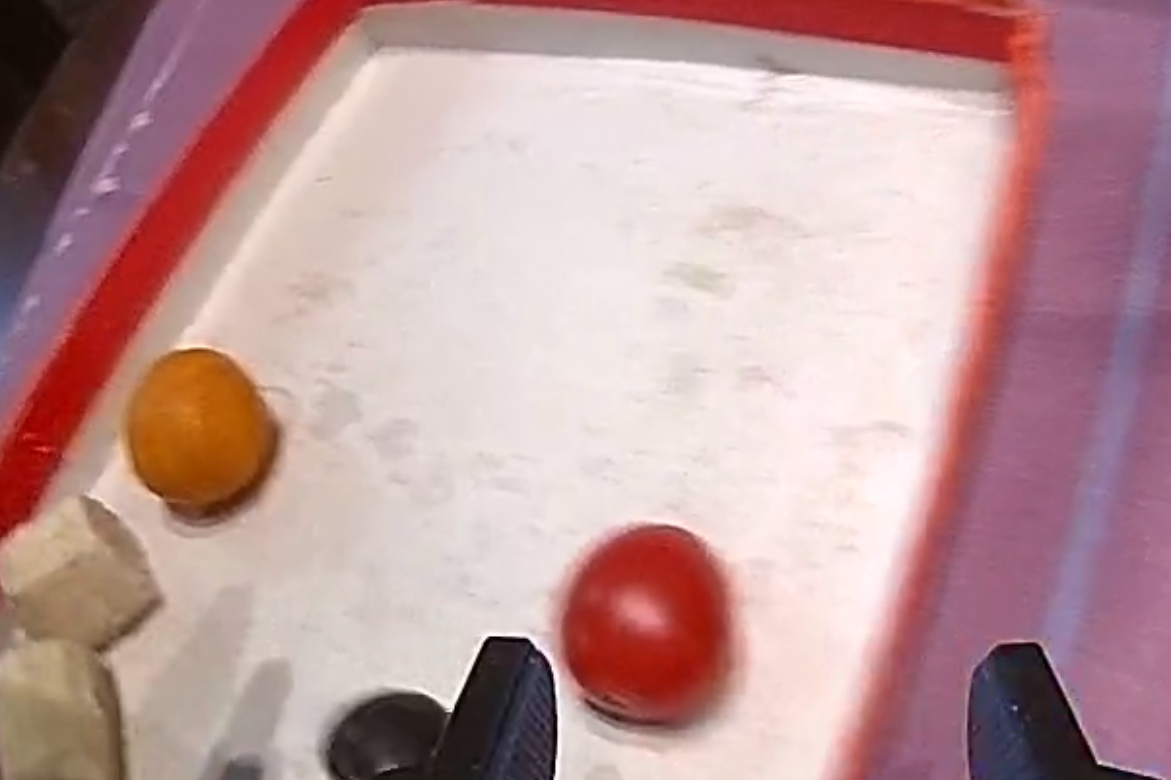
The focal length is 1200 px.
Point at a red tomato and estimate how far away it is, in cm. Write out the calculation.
Position in the image: (647, 594)
Opposite edges: (644, 526), (644, 720)
Apparent size = 720 - 526 = 194 px
Physical size ~ 3.3 cm
Depth = focal length * physical size / apparent size = 1200 * 3.3 / 194 = 20.4 cm
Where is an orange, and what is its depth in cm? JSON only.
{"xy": [193, 427], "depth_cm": 23.4}
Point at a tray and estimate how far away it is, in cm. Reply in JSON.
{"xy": [560, 253], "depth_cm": 27.3}
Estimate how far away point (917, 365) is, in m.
0.238
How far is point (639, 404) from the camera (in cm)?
24.5
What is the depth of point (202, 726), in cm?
21.8
